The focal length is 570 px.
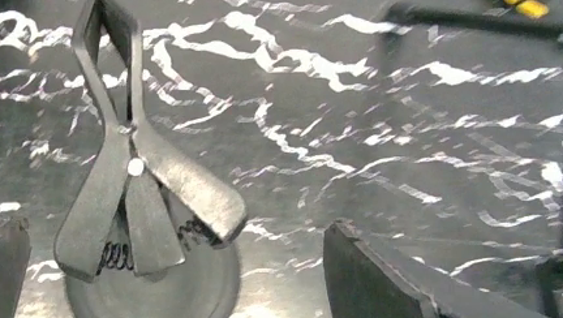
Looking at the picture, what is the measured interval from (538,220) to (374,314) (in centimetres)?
34.5

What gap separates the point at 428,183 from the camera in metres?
0.411

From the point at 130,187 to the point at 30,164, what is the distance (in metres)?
0.252

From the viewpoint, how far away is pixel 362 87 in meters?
0.426

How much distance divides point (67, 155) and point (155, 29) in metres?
0.115

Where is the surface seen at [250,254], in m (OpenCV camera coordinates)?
(-0.021, 0.062, 0.369)

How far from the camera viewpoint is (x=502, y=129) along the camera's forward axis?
0.436 m

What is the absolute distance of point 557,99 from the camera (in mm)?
453

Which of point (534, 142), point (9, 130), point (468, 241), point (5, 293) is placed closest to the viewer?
point (5, 293)

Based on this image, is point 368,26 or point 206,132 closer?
point 206,132

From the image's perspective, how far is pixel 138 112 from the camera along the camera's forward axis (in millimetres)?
147

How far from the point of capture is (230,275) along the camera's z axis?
14.25 inches

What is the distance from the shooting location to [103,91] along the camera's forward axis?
0.147 m

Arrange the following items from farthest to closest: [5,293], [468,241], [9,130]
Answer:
[468,241]
[9,130]
[5,293]

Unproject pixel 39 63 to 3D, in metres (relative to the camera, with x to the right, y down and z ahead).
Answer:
(-0.172, -0.069, 0.384)

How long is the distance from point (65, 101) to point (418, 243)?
0.854 feet

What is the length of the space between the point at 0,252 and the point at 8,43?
1.028 feet

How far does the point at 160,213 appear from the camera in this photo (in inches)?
5.63

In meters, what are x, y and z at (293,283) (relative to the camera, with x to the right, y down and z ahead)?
(0.007, 0.080, 0.369)

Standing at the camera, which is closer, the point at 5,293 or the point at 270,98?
the point at 5,293

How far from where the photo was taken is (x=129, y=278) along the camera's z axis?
348 mm

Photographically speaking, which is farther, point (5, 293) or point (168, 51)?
point (168, 51)

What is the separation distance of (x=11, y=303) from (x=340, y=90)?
12.68 inches
